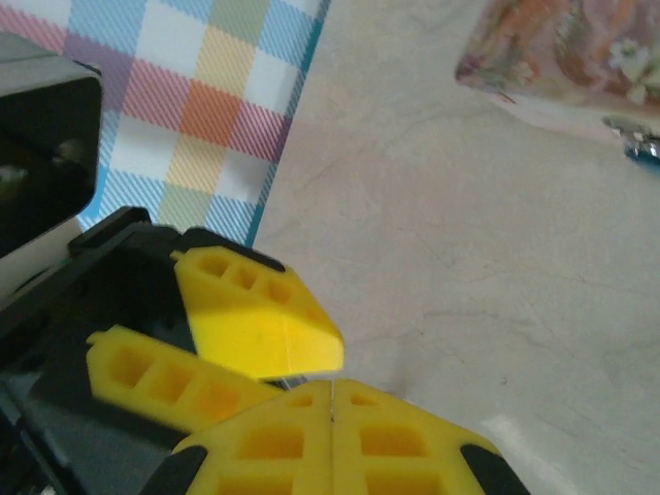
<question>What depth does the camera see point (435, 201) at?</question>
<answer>0.393m, roughly.</answer>
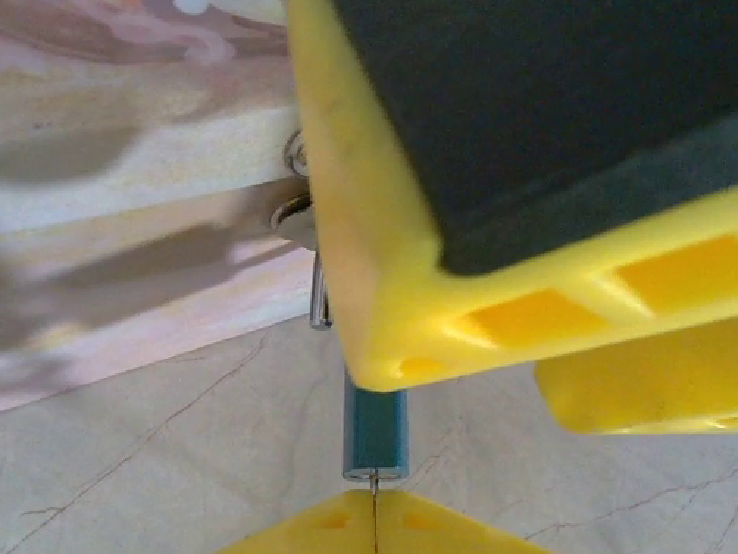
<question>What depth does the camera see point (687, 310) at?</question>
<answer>0.042m, roughly.</answer>
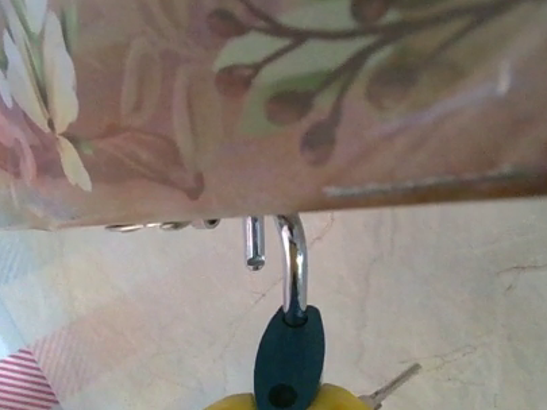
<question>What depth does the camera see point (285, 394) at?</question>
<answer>0.089m, roughly.</answer>
